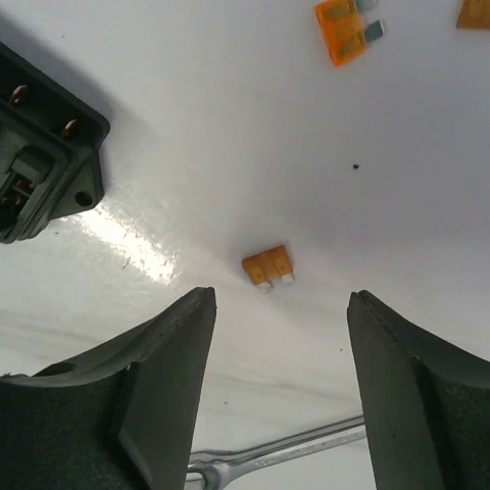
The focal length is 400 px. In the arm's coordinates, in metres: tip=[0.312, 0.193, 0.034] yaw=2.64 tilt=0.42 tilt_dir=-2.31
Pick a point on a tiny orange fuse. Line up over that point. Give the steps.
Tiny orange fuse: pixel (271, 264)
Going straight down, the gripper lands at: (270, 270)
Gap right in the picture: about 0.001 m
Gap up in the picture: about 0.003 m
Picture right, in the arm's axes = (cos(yaw), sin(yaw)) = (cos(2.64), sin(2.64)) = (-0.877, 0.481)
Picture up, in the arm's axes = (-sin(yaw), cos(yaw)) = (-0.481, -0.877)
Move = gap right * picture right + gap up * picture up = 0.001 * (-0.877, 0.481) + 0.003 * (-0.481, -0.877) = (-0.002, -0.002) m
Target = tip + move = (0.312, 0.193) + (-0.002, -0.002) = (0.310, 0.191) m
Distance to move = sqrt((-0.002)^2 + (-0.002)^2) = 0.003 m
Lined up before the move (within 0.02 m)? 0.003 < 0.02, so yes
